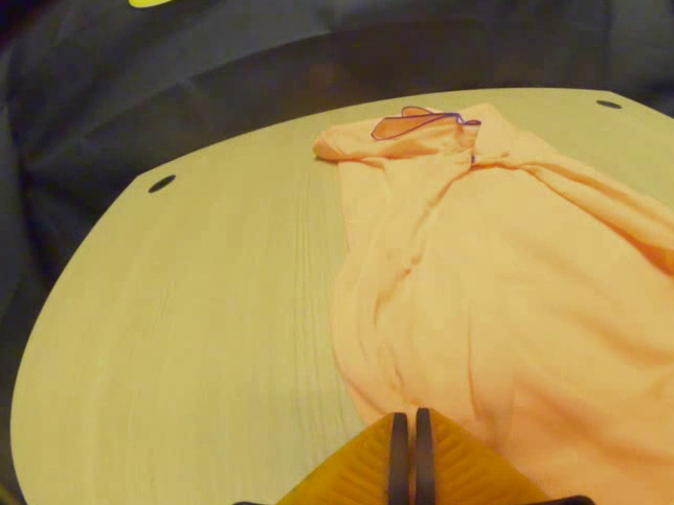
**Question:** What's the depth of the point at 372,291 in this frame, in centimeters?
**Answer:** Roughly 21.5 centimeters.

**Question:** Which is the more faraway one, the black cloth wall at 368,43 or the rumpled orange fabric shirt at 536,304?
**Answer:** The black cloth wall.

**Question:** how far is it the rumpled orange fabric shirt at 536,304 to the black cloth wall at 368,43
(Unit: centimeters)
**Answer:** Roughly 66.3 centimeters.

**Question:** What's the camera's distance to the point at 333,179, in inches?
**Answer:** Roughly 14.4 inches.

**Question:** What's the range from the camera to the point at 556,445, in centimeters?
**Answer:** Roughly 10.8 centimeters.

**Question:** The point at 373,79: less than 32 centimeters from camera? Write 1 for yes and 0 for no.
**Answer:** 0

